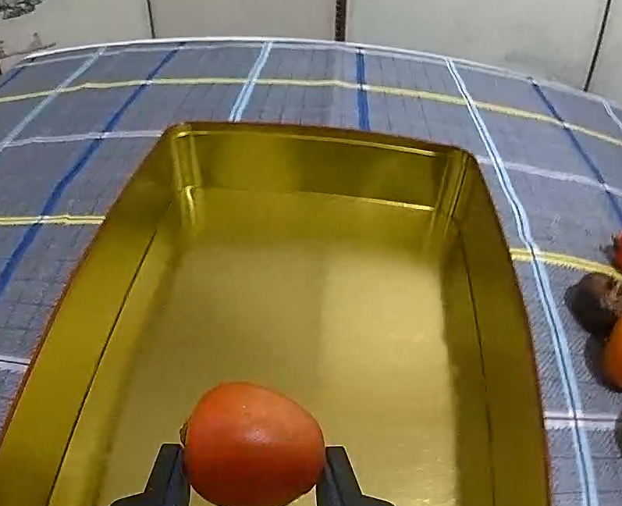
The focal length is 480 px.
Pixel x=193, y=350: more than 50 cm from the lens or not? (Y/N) N.
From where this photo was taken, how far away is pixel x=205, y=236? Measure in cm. About 26.3 cm.
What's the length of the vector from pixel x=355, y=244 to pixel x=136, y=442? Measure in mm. About 155 mm.
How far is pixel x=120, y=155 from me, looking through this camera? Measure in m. About 0.332 m.
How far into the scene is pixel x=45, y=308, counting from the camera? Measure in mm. About 222 mm.
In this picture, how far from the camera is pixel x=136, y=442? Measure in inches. About 6.8 in.
